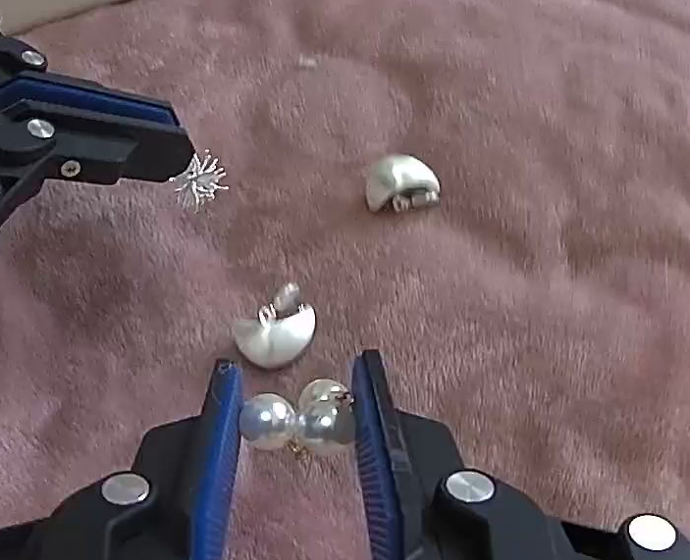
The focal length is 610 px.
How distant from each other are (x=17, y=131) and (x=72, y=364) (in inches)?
3.15

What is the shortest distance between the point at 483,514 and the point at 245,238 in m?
0.140

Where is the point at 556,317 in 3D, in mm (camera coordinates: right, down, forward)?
(65, 12, 179)

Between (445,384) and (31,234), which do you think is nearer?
(445,384)

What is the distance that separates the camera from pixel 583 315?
0.587 ft

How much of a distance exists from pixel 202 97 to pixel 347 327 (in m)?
0.116

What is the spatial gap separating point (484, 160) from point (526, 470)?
0.111m

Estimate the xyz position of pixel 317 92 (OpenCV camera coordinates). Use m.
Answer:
(-0.011, -0.075, 0.233)

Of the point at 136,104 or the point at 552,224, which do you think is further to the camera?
the point at 552,224

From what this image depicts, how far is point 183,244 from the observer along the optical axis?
0.644 feet

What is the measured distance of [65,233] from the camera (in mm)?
195

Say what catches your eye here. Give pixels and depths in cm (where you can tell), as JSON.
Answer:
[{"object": "pearl cluster earring", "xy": [305, 419]}, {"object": "silver crescent earring", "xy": [273, 333], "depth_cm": 17.4}, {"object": "silver shell earring", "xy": [400, 183], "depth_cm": 20.1}]

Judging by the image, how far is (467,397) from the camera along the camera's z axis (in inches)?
6.58

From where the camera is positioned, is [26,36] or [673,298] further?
[26,36]

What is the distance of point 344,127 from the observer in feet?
0.732

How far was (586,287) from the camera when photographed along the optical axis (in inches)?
7.27

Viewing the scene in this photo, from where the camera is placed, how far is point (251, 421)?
109mm

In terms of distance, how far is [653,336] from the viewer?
173 mm
